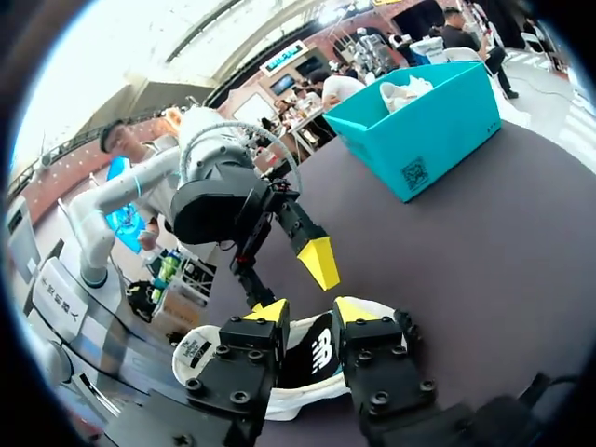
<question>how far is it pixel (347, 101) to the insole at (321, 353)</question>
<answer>605 mm.</answer>
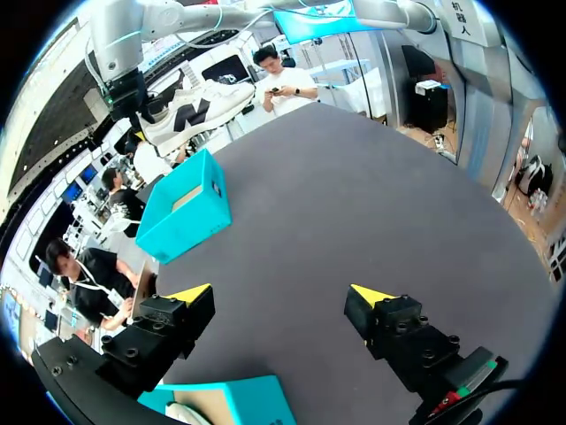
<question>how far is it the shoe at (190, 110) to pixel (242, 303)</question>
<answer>432 mm.</answer>
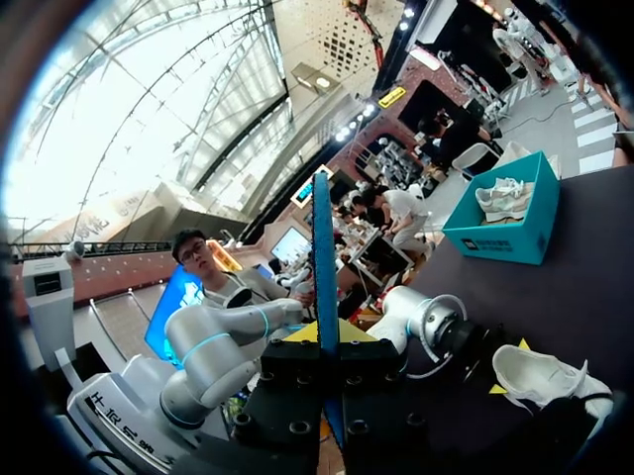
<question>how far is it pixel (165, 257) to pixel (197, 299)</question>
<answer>2943 mm.</answer>
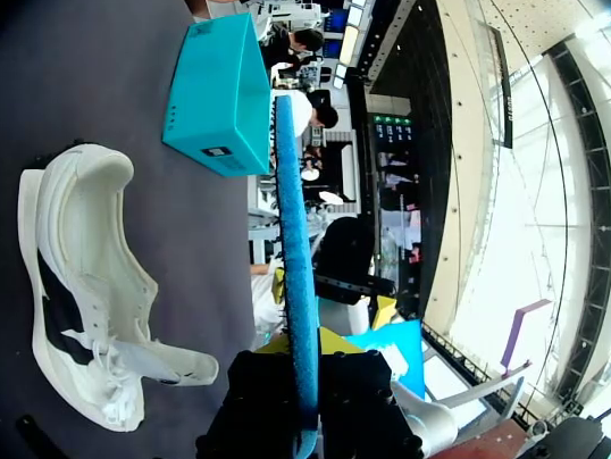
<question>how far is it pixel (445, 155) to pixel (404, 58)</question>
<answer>3514 mm.</answer>
